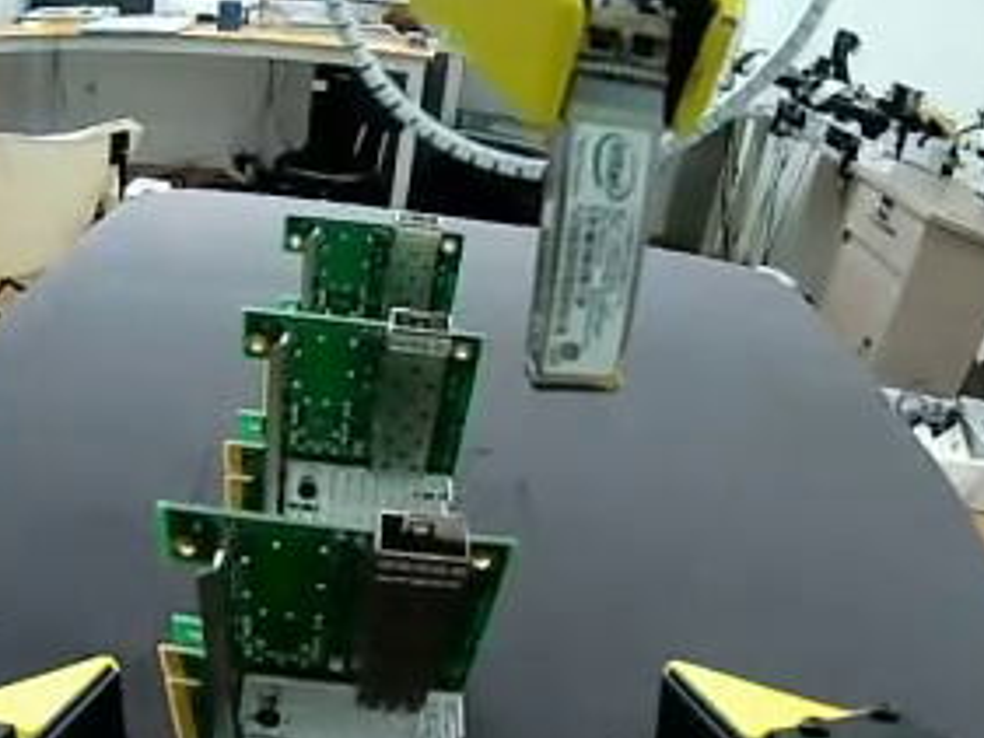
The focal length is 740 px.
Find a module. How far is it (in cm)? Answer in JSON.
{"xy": [320, 666], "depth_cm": 14.8}
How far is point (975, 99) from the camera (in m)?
2.240
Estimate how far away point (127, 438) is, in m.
0.378
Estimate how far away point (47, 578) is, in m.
0.290
